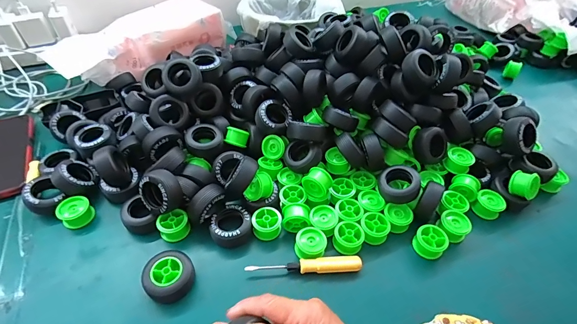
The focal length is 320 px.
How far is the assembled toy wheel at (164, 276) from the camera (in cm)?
33.0
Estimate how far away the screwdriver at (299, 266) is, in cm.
34.8
